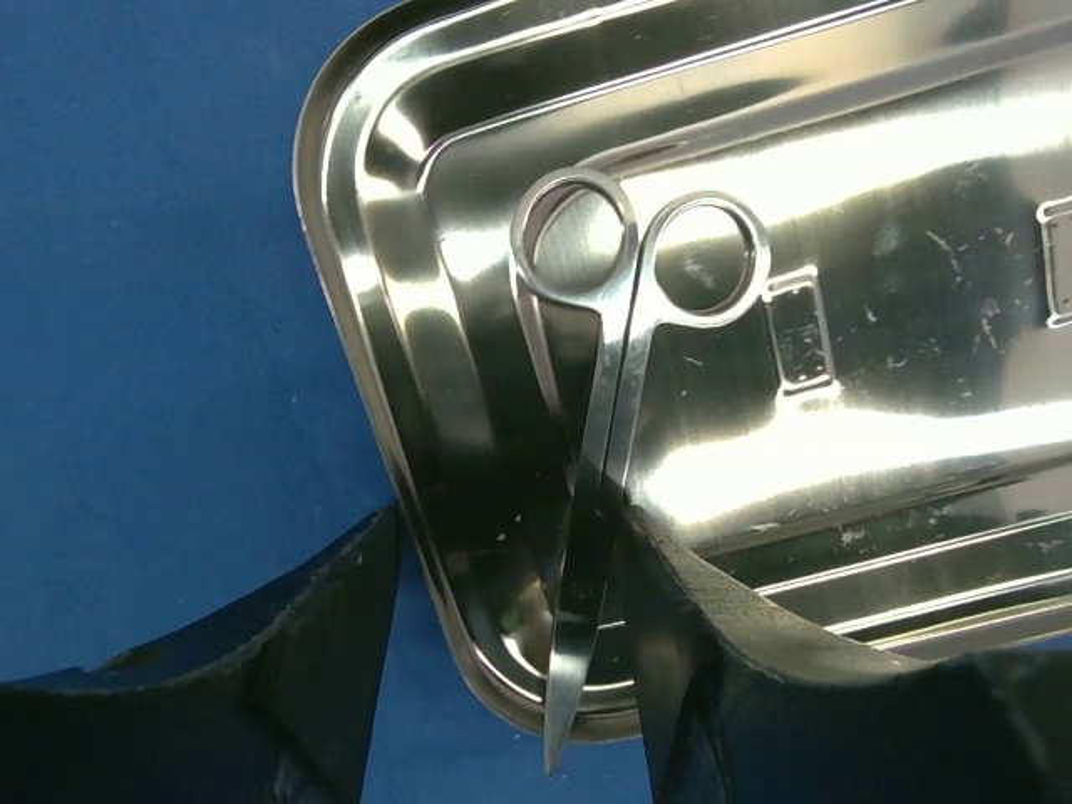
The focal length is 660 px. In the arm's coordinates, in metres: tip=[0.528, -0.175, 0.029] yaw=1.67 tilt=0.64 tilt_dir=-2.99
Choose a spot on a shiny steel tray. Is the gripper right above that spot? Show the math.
Shiny steel tray: at (858, 448)
Where the gripper would land: (511, 512)
Offset right in the image ≈ 0.078 m
Offset up in the image ≈ 0.016 m
Image right, in the arm's axes = (cos(yaw), sin(yaw)) = (cos(1.67), sin(1.67)) = (-0.099, 0.995)
Image up, in the arm's axes = (-sin(yaw), cos(yaw)) = (-0.995, -0.099)
Move = offset right * image right + offset up * image up = 0.078 * (-0.099, 0.995) + 0.016 * (-0.995, -0.099) = (-0.024, 0.076) m
Goal = tip + move = (0.528, -0.175) + (-0.024, 0.076) = (0.504, -0.099) m
Distance to move = sqrt((-0.024)^2 + 0.076^2) = 0.080 m
Lined up (within 0.02 m)? 0.080 >= 0.02, so no
